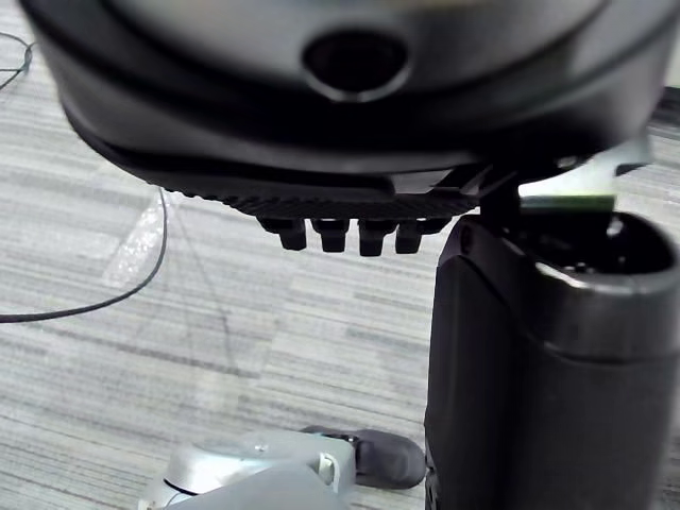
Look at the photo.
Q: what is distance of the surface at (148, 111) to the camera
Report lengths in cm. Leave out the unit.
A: 5.0
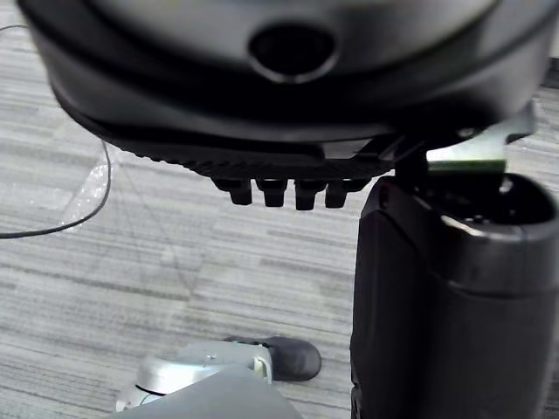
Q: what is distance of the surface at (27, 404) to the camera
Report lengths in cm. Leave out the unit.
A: 47.1
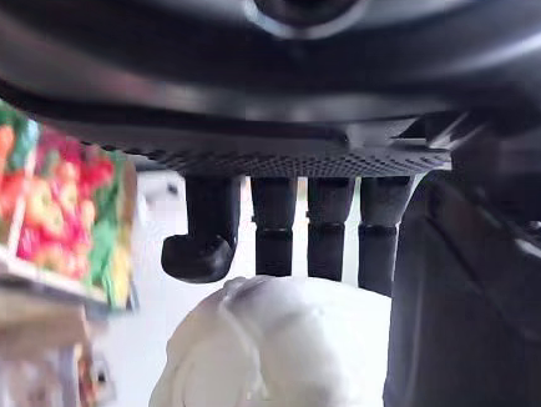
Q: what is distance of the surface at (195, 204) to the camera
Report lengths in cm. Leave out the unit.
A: 13.3
